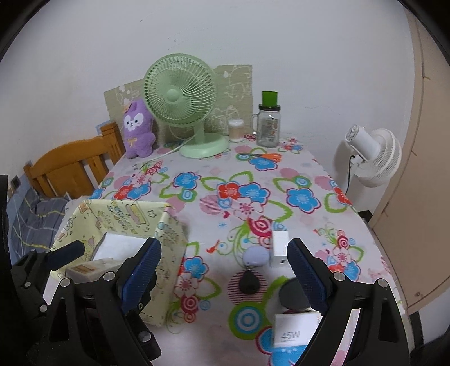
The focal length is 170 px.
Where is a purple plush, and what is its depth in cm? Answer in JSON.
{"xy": [139, 129], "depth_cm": 53.1}
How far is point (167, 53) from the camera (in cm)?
44.5
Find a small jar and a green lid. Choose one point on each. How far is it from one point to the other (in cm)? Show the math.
Small jar: at (235, 130), depth: about 58.3 cm
Green lid: at (269, 99), depth: about 46.1 cm
Difference across the image: about 11.8 cm
Depth difference = 58.3 - 46.1 = 12.2 cm
Straight-line distance = sqrt(difference across the image^2 + depth difference^2) = sqrt(11.8^2 + 12.2^2) = 17.0 cm
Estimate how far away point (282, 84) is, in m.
0.540
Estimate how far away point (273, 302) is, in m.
0.199
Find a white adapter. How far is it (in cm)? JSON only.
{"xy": [279, 248], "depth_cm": 22.9}
